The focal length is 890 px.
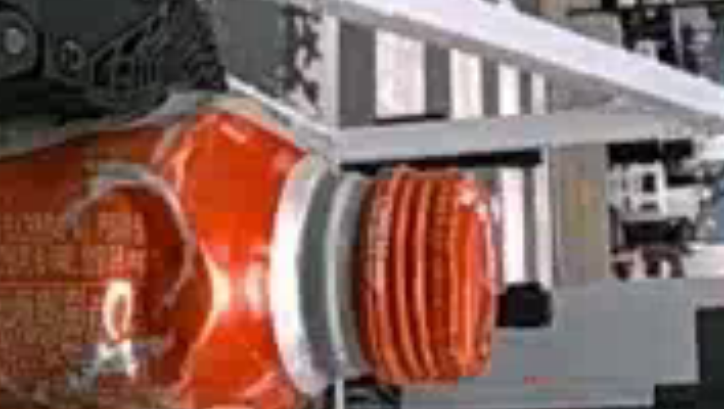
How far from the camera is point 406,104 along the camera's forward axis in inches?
141.91

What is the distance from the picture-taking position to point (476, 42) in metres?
0.308

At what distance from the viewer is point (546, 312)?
1.576 metres

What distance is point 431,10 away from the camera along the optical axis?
0.963ft

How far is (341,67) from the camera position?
9.959 feet

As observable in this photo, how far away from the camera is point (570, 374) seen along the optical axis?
6.347 feet

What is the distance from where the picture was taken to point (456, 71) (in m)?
4.315

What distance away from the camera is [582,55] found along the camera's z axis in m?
0.336
